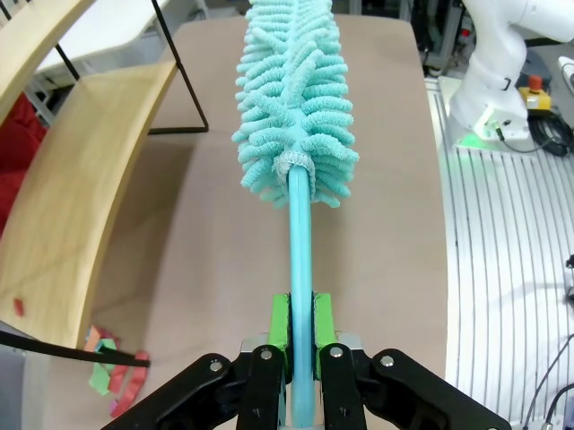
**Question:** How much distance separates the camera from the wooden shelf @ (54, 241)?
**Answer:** Approximately 0.304 m

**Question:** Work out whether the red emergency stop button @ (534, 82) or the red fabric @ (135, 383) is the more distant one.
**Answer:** The red emergency stop button

